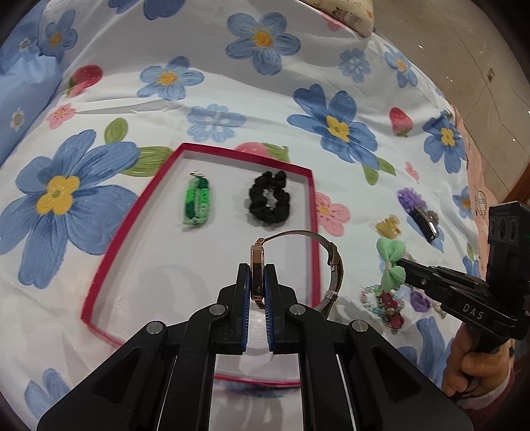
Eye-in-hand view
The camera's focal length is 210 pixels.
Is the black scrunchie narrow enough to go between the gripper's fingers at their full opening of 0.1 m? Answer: Yes.
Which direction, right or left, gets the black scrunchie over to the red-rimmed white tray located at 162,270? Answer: Left.
